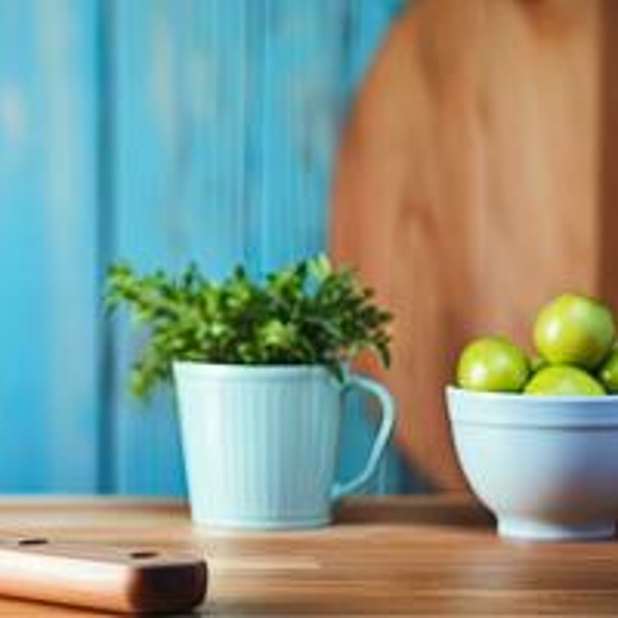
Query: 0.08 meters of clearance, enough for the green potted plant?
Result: No.
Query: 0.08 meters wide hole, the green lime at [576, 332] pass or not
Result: Yes.
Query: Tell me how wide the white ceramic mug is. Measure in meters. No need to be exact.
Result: 0.1 meters.
